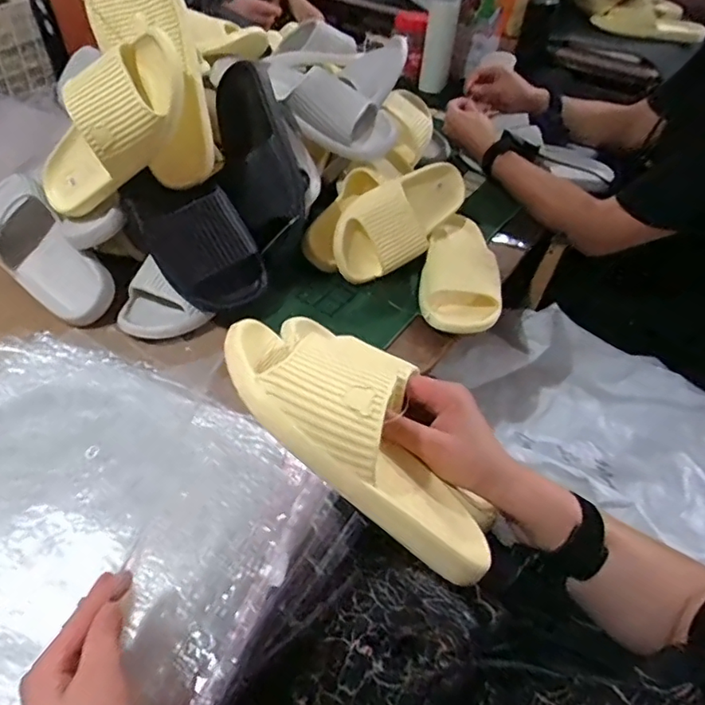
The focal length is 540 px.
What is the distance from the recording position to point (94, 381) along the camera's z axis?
0.59 meters

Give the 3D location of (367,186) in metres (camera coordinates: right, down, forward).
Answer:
(0.022, -0.246, 0.797)

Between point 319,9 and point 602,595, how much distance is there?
1721 millimetres

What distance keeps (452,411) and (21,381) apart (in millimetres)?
468

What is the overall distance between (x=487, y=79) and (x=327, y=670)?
1040 millimetres

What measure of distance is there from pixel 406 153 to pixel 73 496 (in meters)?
0.75

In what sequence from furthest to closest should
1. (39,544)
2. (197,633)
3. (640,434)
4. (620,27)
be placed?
(620,27)
(640,434)
(39,544)
(197,633)

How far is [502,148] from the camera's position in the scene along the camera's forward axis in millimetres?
980

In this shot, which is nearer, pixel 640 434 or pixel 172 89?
pixel 172 89

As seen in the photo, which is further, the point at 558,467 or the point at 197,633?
the point at 558,467

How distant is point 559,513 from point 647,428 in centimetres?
59.6

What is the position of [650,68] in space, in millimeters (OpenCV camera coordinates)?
(719, -688, 1314)

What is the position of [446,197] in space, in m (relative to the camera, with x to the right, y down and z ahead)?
(0.143, -0.237, 0.827)

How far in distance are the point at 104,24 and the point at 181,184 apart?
19.4 cm

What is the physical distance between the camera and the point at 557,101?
3.809 ft

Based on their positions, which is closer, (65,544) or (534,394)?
(65,544)

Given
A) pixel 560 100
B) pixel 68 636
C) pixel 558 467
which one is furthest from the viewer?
pixel 560 100

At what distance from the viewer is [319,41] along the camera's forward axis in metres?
1.01

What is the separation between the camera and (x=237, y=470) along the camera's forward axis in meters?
0.53

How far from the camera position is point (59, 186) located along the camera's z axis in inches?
26.08

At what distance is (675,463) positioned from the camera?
0.88m

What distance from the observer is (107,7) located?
1.969 feet

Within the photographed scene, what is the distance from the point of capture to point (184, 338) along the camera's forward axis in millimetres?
667
